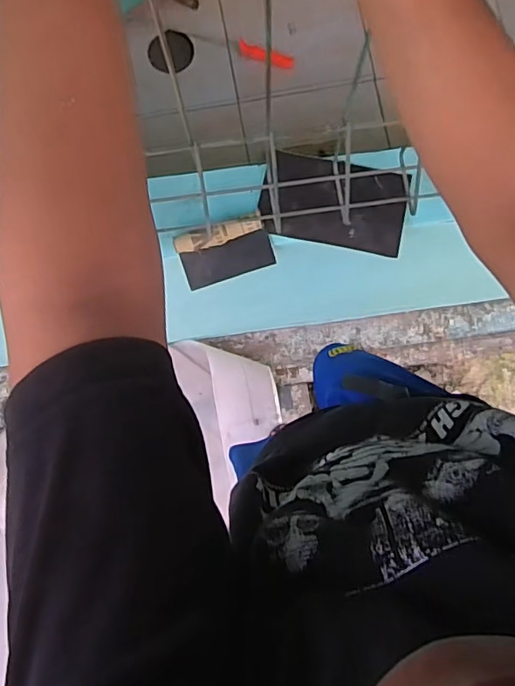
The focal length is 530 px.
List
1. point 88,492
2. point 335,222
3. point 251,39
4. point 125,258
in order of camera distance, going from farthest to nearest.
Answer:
point 251,39
point 335,222
point 125,258
point 88,492

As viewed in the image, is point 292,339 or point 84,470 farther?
point 292,339

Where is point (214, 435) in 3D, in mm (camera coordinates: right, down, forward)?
(-130, 280, 1595)

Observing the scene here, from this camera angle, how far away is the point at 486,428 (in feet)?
1.222

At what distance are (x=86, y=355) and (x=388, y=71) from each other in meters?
0.262

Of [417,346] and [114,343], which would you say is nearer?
[114,343]

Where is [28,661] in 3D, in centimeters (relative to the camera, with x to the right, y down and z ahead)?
(-9.2, 12.8, 21.4)

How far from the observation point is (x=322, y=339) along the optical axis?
1605 millimetres

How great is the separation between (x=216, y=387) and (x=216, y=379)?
0.025 meters

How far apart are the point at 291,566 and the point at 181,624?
85 mm

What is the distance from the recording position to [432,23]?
29.6 cm

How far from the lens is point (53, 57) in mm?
237

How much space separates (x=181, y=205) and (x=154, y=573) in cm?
69.0

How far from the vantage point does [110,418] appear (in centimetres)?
22.6

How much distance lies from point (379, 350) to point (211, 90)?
3.048 ft

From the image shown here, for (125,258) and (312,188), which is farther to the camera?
(312,188)

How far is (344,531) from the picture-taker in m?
0.290

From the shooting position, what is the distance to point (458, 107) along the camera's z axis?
307 mm

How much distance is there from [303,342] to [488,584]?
1.386m

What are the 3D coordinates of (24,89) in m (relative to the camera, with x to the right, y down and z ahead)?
(-0.104, -0.114, 0.238)

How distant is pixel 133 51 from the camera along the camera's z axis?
150.2cm

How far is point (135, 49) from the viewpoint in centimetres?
150.6

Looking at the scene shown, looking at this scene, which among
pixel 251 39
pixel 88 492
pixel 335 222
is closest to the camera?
pixel 88 492
